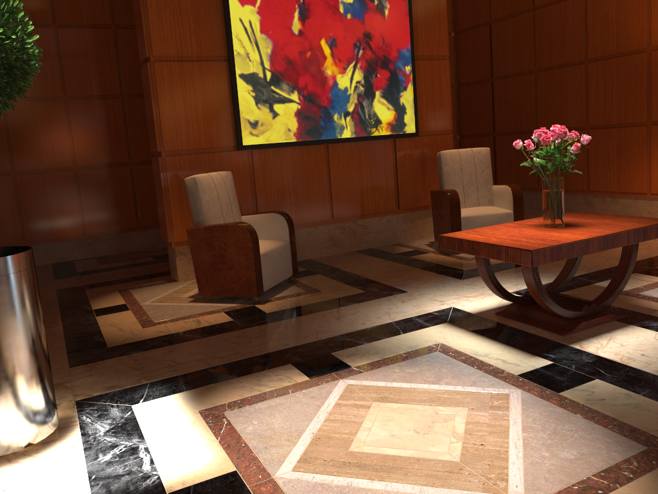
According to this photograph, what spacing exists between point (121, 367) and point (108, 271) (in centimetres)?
297

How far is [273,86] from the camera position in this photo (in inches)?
207

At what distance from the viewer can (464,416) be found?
229 centimetres

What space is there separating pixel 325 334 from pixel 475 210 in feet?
8.65

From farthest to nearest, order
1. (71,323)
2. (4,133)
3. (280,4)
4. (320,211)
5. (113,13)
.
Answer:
(113,13), (4,133), (320,211), (280,4), (71,323)

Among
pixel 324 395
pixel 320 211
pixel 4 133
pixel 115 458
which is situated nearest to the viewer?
pixel 115 458

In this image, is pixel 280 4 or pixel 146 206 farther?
pixel 146 206

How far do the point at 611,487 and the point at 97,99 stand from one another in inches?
256

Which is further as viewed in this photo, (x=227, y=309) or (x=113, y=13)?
(x=113, y=13)

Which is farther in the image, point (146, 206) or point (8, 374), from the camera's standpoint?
point (146, 206)

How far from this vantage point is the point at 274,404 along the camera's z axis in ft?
8.28

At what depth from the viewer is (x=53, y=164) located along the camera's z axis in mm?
6502

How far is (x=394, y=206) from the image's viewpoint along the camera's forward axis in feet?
19.9

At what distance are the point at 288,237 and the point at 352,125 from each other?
5.08 ft

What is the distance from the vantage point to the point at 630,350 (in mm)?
2809

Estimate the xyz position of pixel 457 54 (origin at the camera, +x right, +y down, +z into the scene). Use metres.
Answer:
(2.01, -2.65, 8.94)

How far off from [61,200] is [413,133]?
408 centimetres

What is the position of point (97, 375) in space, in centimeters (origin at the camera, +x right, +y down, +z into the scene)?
(-124, 81, 304)

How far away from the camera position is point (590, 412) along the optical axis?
2.24 metres

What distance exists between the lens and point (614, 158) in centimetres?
675

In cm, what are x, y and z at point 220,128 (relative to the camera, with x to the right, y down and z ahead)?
(-98, -86, 513)

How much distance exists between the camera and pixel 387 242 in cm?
611

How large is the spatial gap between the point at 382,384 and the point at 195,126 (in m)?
3.21
